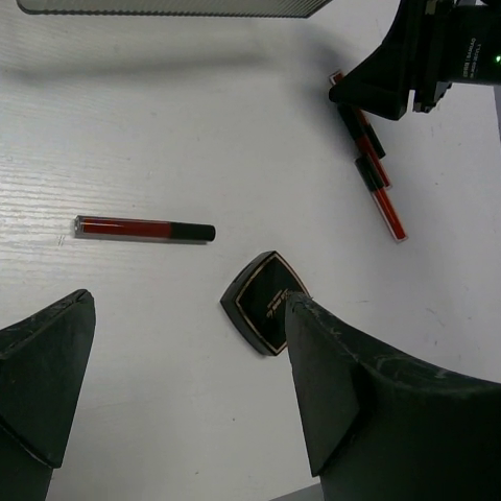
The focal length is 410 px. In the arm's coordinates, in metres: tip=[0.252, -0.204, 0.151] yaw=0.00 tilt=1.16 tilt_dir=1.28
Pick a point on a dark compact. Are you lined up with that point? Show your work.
Dark compact: at (254, 302)
Spot straight below the gripper: (76, 313)
Error right in the image: about 0.129 m
Error up in the image: about 0.011 m
Image right, in the arm's axes = (cos(yaw), sin(yaw)) = (cos(0.00), sin(0.00)) = (1.000, 0.000)
Image up, in the arm's axes = (-sin(yaw), cos(yaw)) = (0.000, 1.000)
Move = error right * image right + error up * image up = 0.129 * (1.000, 0.000) + 0.011 * (0.000, 1.000) = (0.129, 0.011) m
Goal = tip + move = (0.252, -0.204) + (0.129, 0.011) = (0.381, -0.193) m
Length of the move = sqrt(0.129^2 + 0.011^2) = 0.129 m
Lined up (within 0.02 m)? 0.129 >= 0.02, so no
